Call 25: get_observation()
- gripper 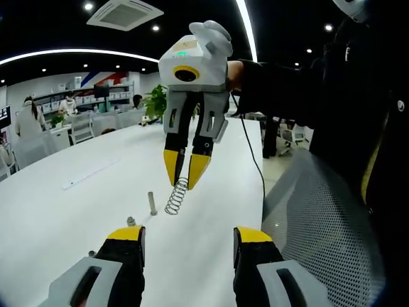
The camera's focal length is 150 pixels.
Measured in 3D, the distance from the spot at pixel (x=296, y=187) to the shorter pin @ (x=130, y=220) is 12.6 inches.
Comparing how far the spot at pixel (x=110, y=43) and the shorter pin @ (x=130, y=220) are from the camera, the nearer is the shorter pin @ (x=130, y=220).
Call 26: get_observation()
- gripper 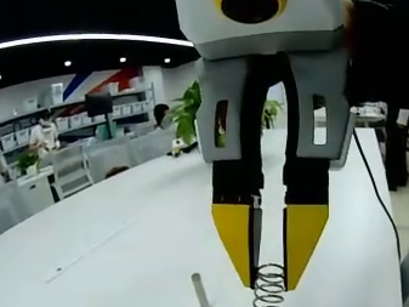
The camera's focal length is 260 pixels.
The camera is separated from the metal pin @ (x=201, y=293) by 10.5 inches.
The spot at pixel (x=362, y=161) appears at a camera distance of 31.3 inches.
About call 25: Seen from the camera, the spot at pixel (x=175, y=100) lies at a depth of 7.4 inches.
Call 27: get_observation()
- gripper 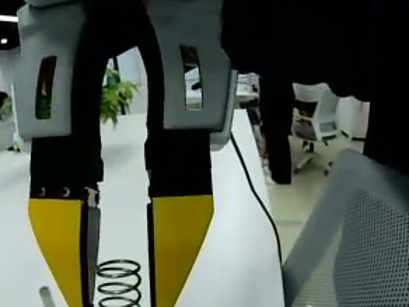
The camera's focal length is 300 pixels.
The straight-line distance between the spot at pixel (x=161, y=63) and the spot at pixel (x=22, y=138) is 2.3 inches.
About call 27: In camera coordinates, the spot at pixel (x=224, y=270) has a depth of 13.9 inches.
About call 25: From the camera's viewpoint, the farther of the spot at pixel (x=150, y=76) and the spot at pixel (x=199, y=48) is the spot at pixel (x=150, y=76).
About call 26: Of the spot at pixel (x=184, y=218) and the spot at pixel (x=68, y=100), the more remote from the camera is the spot at pixel (x=68, y=100).
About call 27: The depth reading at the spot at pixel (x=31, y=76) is 3.8 inches.
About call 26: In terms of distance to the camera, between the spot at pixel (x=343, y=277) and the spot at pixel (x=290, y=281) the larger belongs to the spot at pixel (x=343, y=277).
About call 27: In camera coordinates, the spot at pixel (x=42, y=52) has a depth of 3.9 inches.
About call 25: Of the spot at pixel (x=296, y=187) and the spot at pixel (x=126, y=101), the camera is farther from the spot at pixel (x=126, y=101).
